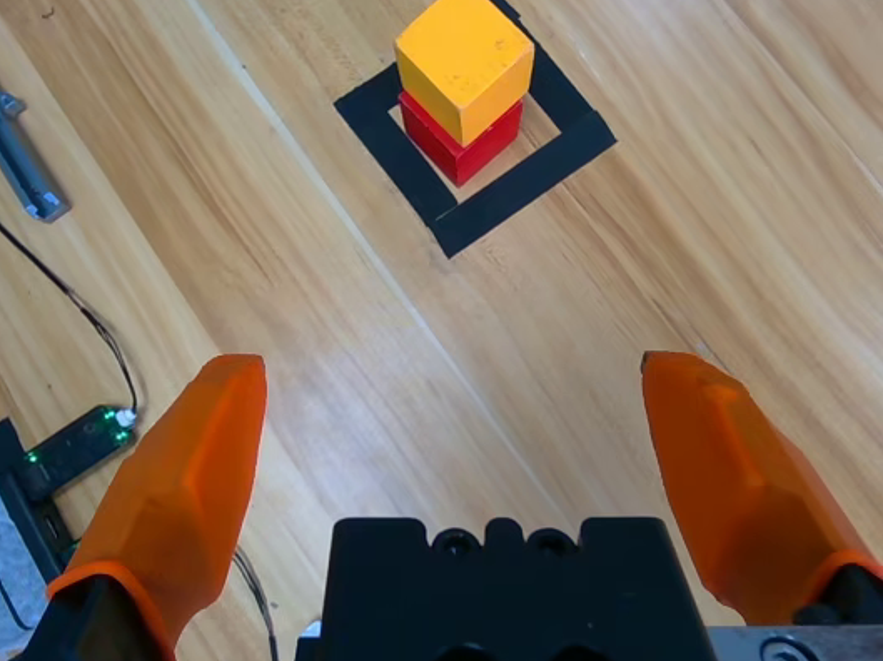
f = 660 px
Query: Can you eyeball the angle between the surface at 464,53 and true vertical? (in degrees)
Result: About 89°.
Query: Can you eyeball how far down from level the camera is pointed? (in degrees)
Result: About 83°.
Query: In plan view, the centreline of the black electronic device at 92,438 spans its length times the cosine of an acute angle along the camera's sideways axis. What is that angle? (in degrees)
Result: About 32°.
